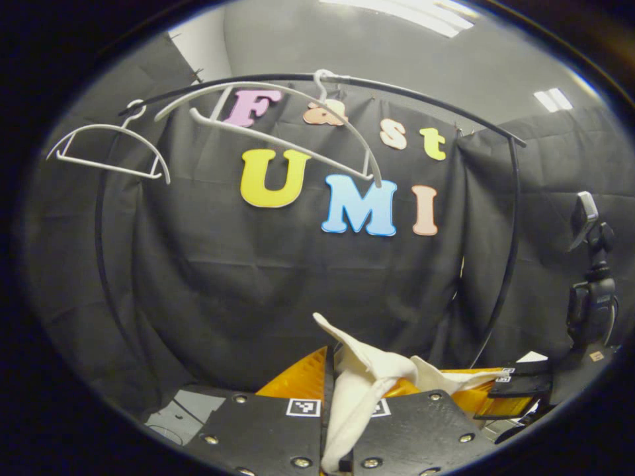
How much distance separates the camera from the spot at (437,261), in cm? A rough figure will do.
98 cm, roughly.

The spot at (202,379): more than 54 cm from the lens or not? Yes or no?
yes

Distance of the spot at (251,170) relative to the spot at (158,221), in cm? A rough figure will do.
The distance is about 51 cm.

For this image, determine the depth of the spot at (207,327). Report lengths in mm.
About 779 mm.

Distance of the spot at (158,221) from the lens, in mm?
It's 765 mm away.

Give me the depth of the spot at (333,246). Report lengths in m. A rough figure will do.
Estimated at 0.91 m.

